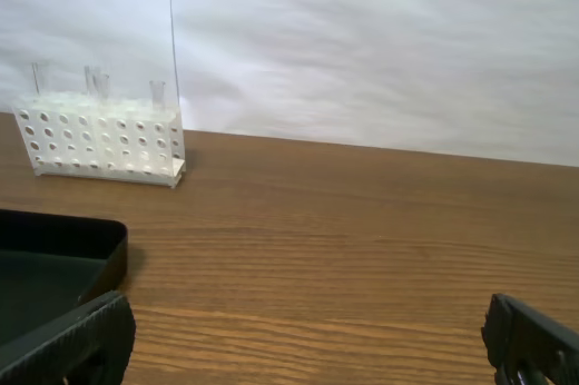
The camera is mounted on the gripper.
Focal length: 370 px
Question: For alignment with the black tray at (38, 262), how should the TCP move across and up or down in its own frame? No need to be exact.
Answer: left 0.25 m, down 0.13 m

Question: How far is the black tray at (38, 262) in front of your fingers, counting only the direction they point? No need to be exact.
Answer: 0.19 m

